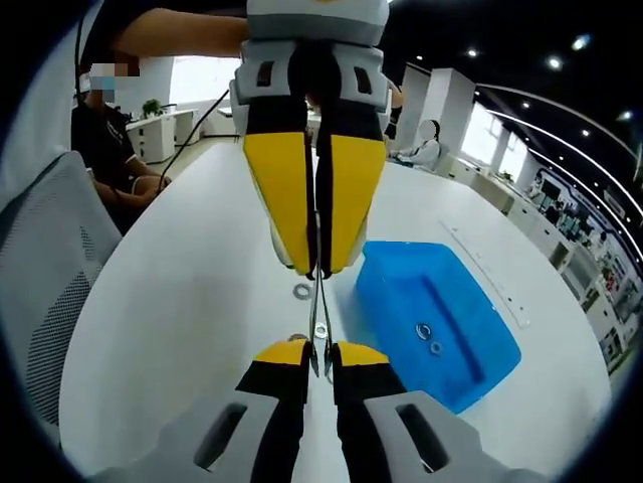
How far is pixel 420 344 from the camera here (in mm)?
171

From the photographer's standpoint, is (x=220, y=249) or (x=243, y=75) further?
(x=220, y=249)

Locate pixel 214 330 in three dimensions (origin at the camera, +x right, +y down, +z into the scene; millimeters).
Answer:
(-90, 70, 149)

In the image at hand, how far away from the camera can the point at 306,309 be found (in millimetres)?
188

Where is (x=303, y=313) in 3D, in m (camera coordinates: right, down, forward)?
(-0.017, 0.061, 0.184)

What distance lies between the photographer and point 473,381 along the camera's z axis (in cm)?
13.7

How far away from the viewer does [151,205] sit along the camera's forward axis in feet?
0.87

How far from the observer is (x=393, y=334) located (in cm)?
14.7

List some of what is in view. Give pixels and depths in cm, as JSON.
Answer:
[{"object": "container", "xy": [472, 352], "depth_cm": 16.3}]

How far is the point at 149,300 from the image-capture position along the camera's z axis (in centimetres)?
14.9

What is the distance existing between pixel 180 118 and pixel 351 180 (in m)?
4.25

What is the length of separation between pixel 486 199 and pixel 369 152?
322.9 centimetres

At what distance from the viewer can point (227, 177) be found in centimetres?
38.5

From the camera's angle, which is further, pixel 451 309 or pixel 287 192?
pixel 451 309

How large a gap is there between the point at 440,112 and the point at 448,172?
122.0 cm

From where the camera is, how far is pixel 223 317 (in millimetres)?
162

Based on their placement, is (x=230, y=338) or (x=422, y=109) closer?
(x=230, y=338)

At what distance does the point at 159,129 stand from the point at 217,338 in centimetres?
339.0
